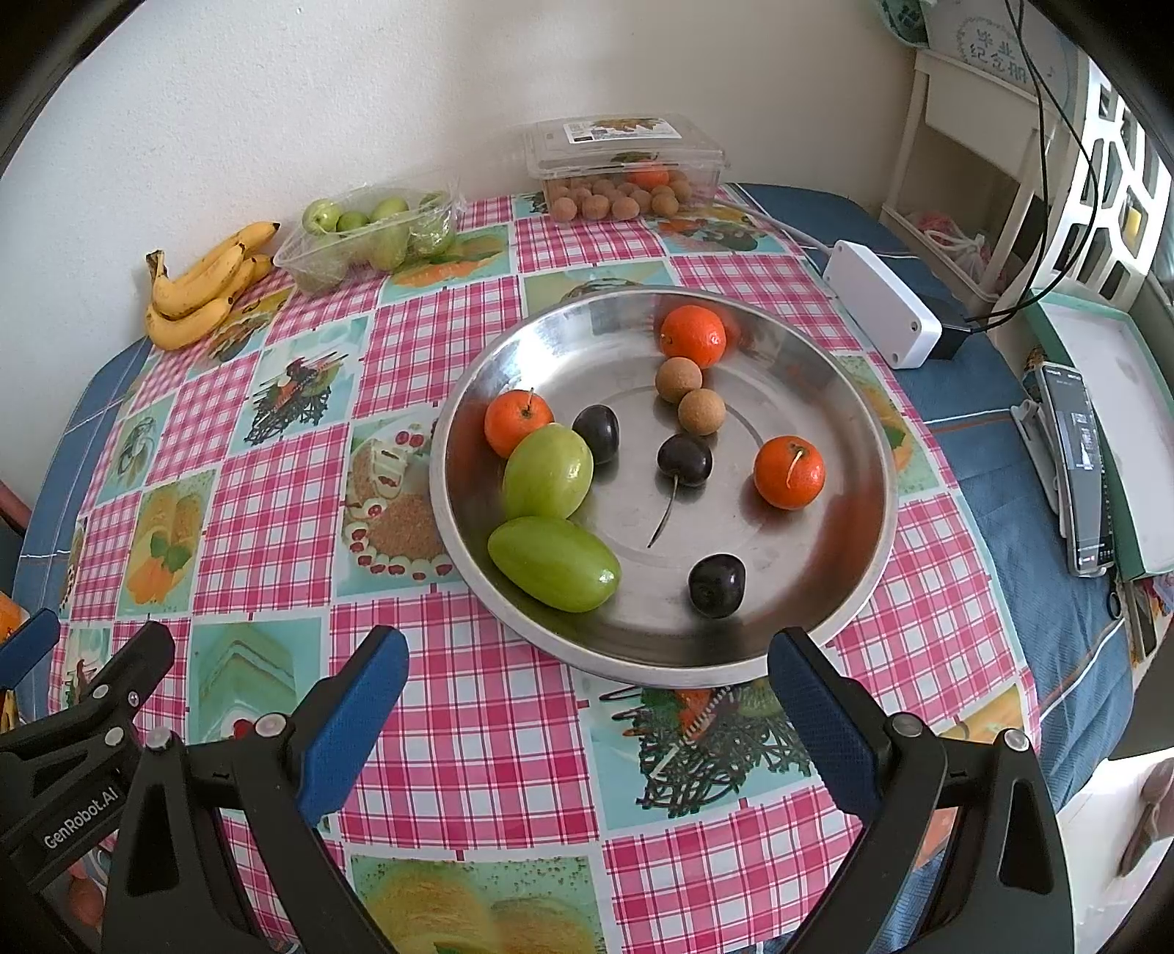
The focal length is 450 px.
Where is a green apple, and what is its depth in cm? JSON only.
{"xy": [320, 216], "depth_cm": 33.6}
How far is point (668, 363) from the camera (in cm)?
24.3
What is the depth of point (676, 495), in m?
0.23
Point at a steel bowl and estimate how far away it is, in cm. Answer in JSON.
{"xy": [813, 561], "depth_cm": 20.0}
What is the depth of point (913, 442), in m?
0.23
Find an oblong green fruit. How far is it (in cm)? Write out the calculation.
Position in the image: (552, 558)
Edge pixels: (502, 525), (609, 597)
Size in the image = sqrt((609 - 502)**2 + (597 - 525)**2) = 129 px
Actual size ~ 5.4 cm
Depth = focal length * actual size / size in the image = 450 * 5.4 / 129 = 18.8 cm
